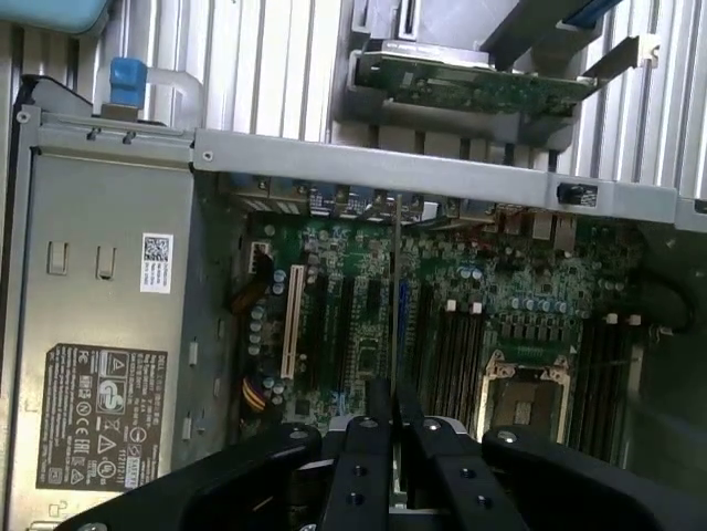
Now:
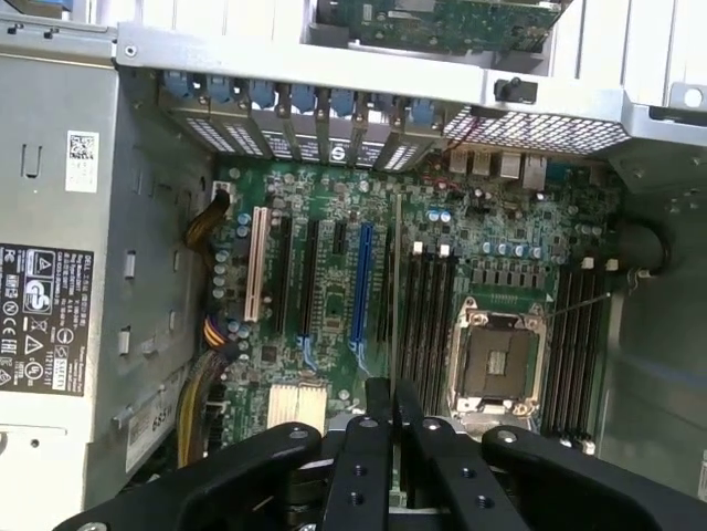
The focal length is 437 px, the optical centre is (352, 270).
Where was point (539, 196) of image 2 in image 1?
[567, 254]
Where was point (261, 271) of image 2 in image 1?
[296, 328]
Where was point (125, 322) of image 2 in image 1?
[187, 409]
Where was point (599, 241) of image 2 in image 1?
[620, 295]
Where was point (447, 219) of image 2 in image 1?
[479, 276]
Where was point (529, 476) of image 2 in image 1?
on the gripper
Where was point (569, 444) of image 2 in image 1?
hidden
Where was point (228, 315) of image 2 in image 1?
[263, 371]
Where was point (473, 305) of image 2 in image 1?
[501, 358]
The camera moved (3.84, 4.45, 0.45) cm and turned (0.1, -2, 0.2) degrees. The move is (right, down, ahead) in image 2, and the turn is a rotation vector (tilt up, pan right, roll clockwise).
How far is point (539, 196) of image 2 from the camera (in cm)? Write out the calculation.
Match in image 1: (567, 254)
Lens distortion: small
Corrected for the turn = (567, 254) rotated by (-0.1, 2, -0.2) degrees = (586, 254)
Disparity in y = 254 - 196 = 58 px
Pixels from centre = 254 - 270 = -16 px
Depth = (focal length × move down - pixels from centre × move ahead) / disparity = (437 × 4.45 - (-16) × 0.45) / 58 = (1944.65 - (-7.2)) / 58 = 1951.85 / 58 = 33.7 cm
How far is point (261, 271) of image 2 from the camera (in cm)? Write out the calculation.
Match in image 1: (296, 328)
Lens distortion: small
Corrected for the turn = (296, 328) rotated by (-0.1, 2, -0.2) degrees = (312, 329)
Disparity in y = 329 - 271 = 58 px
Pixels from centre = 329 - 270 = 59 px
Depth = (focal length × move down - pixels from centre × move ahead) / disparity = (437 × 4.45 - 59 × 0.45) / 58 = (1944.65 - 26.55) / 58 = 1918.1 / 58 = 33.1 cm
